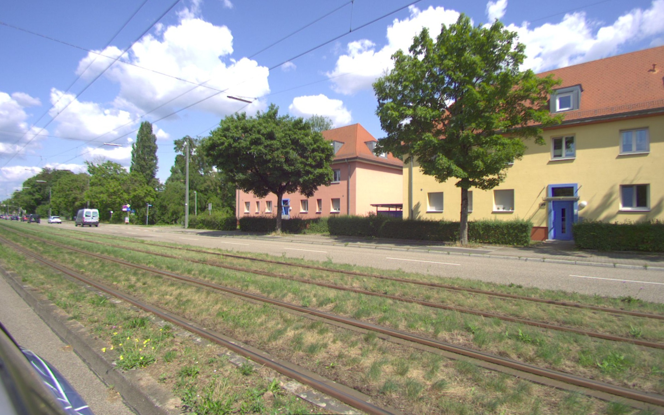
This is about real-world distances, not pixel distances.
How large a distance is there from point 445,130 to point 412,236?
22.3 ft

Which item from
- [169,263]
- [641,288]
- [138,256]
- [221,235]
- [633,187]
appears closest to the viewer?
[641,288]

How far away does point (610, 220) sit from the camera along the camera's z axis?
59.7 feet

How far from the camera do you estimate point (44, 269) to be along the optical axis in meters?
8.51

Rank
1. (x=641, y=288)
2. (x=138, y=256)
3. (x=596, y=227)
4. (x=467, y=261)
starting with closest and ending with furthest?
(x=641, y=288) → (x=138, y=256) → (x=467, y=261) → (x=596, y=227)

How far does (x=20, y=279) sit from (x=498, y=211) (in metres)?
22.6

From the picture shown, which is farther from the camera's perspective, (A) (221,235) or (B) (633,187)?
(A) (221,235)

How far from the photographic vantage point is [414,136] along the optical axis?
57.4ft

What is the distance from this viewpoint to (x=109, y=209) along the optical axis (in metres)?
68.3

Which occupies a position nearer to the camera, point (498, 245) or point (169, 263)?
point (169, 263)

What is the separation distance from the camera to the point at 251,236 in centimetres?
2811

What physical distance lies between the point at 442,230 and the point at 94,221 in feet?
159

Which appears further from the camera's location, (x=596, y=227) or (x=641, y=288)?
(x=596, y=227)

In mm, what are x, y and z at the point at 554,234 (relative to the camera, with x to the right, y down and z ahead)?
(13304, 1615, 20134)

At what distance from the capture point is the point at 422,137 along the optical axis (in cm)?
1795

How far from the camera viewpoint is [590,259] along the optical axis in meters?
12.8

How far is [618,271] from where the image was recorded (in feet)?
34.3

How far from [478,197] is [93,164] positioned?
264 ft

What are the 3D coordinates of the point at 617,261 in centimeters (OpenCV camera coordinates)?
(1001, 186, 1188)

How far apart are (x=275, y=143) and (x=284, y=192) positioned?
4.63m

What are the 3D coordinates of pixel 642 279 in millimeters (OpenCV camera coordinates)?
(7994, 1812, 8743)

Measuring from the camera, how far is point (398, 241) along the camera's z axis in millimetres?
21616

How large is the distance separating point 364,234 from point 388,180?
46.0 ft
